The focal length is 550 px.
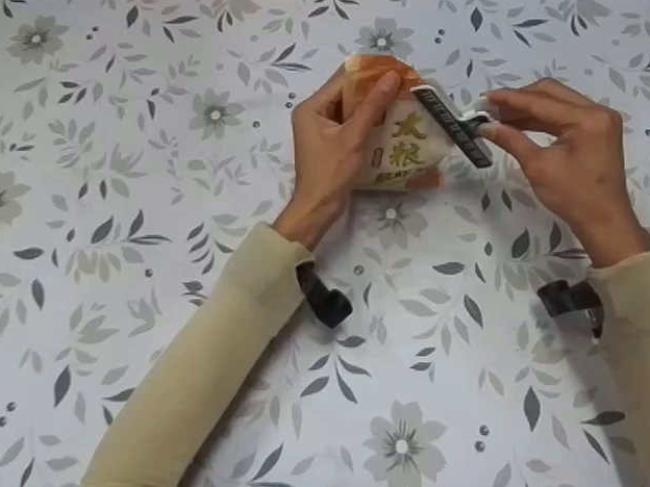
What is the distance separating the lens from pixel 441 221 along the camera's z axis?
56.9 cm

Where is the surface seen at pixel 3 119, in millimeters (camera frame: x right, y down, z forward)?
(-366, -141, 586)

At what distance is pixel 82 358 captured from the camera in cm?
49.2

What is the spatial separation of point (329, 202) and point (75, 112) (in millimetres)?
338

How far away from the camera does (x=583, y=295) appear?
1.503 ft

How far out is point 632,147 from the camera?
618mm

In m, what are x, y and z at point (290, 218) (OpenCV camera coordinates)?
(-0.029, -0.021, 0.452)

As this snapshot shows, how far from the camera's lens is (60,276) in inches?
20.55

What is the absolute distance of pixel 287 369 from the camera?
0.50 meters

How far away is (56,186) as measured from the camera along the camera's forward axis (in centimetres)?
55.8

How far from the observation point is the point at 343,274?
1.773 ft

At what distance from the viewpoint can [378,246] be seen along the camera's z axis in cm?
55.3

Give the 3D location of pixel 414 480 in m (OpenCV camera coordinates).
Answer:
(0.073, 0.198, 0.477)
